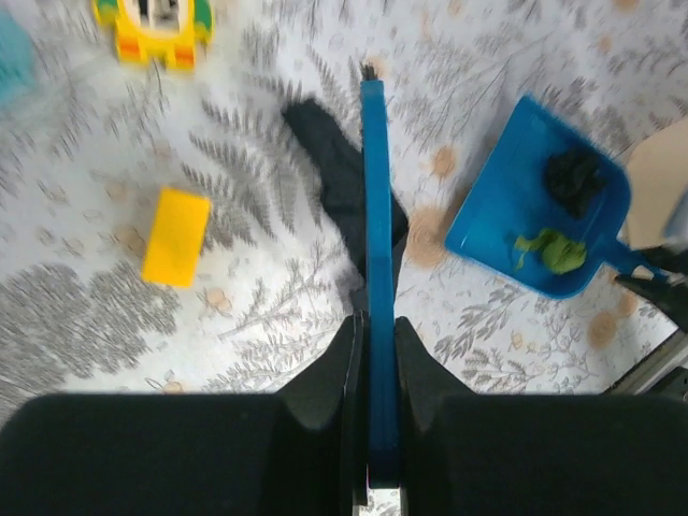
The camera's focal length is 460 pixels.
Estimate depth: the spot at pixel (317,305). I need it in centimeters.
roughly 31.4 centimeters
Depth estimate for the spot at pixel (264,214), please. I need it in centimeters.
roughly 29.3 centimeters
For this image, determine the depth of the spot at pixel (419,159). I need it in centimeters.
roughly 32.6 centimeters
